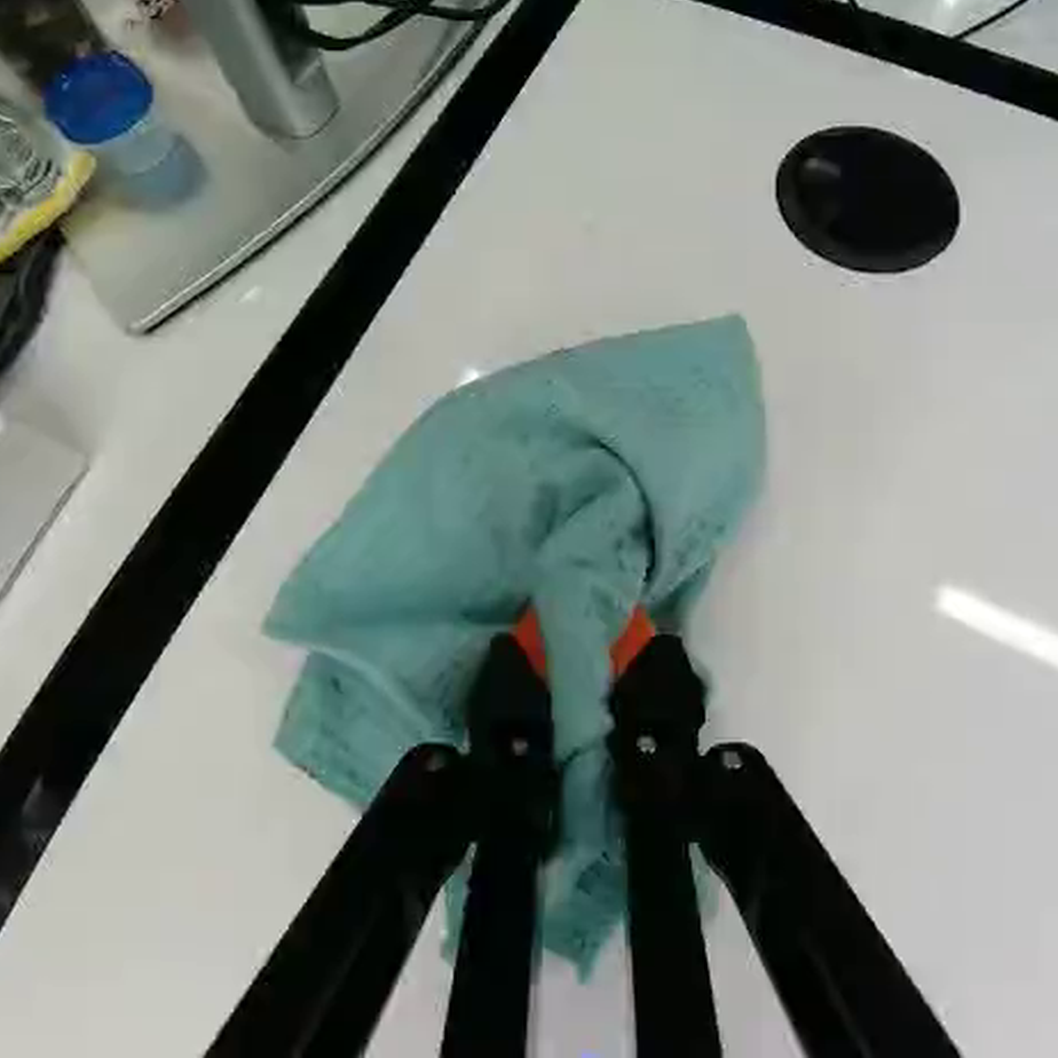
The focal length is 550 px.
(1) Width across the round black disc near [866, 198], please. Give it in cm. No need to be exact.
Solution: Just about 9 centimetres.
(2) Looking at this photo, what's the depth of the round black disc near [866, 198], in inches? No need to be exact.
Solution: It's about 10 inches away.
